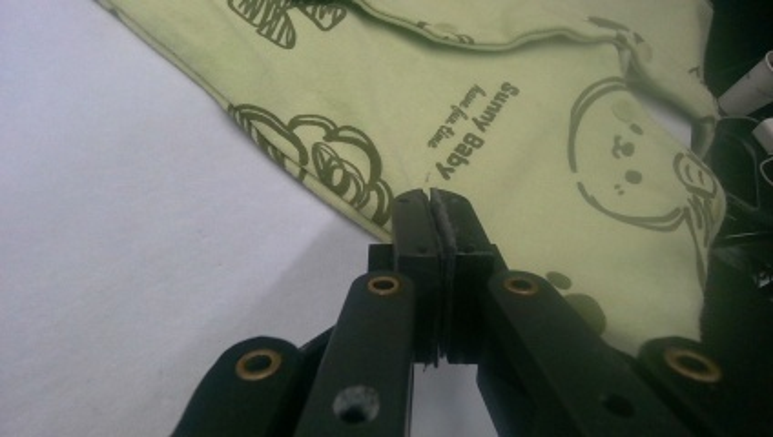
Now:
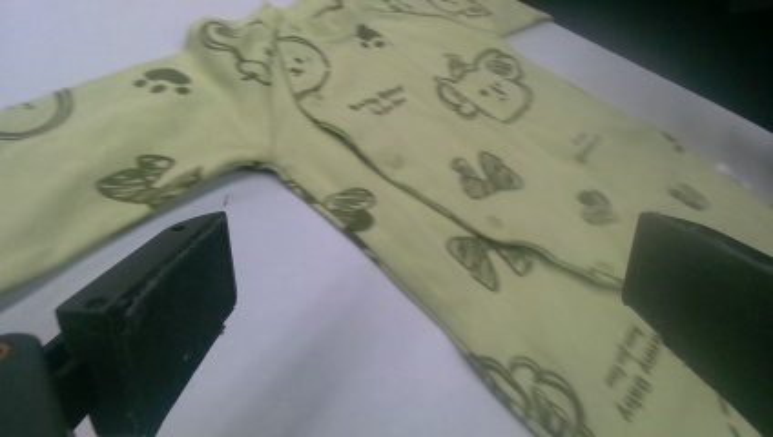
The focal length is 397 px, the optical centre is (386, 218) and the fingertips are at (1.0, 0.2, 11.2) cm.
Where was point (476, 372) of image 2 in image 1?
[241, 130]
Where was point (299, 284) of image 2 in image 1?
out of view
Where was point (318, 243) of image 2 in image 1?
out of view
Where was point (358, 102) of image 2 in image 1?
out of view
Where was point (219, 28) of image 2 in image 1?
out of view
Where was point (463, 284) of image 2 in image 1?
[240, 37]
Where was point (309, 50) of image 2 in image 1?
out of view
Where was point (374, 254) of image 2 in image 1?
[111, 3]
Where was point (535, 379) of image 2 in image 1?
[325, 137]
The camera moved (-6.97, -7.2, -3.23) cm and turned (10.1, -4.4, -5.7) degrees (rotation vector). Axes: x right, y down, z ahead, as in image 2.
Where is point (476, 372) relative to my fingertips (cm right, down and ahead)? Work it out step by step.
In image 1: (241, 130)
Lens distortion: small
With the camera's turn undone = (241, 130) rotated by (-10.1, 4.4, 5.7) degrees = (283, 191)
Parallax in x = 283 - 476 = -193 px
Pixels from centre = 283 - 386 = -103 px
Depth = (focal length * move right - pixels from centre * move ahead) / parallax = (397 * (-6.97) - (-103) * (-3.23)) / (-193) = (-2767.09 - 332.69) / (-193) = -3099.78 / (-193) = 16.1 cm
Right of the camera = (x - centre x) * depth / focal length = (476 - 386) * 16.1 / 397 = 3.6 cm
Down from the camera = (y - centre y) * depth / focal length = (372 - 218) * 16.1 / 397 = 6.2 cm
Offset = (right, down, depth) - fingertips = (3.6, 6.2, 16.1) - (1.0, 0.2, 11.2) = (2.6, 6.0, 4.9) cm
Between the fingers? no
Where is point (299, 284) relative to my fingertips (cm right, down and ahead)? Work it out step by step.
In image 1: out of view, so can't triangulate
Estimated depth ~ 16.7 cm
Right of the camera = (x - centre x) * depth / focal length = (299 - 386) * 16.7 / 397 = -3.7 cm
Down from the camera = (y - centre y) * depth / focal length = (284 - 218) * 16.7 / 397 = 2.8 cm
Offset = (right, down, depth) - fingertips = (-3.7, 2.8, 16.7) - (1.0, 0.2, 11.2) = (-4.7, 2.6, 5.5) cm
Between the fingers? no
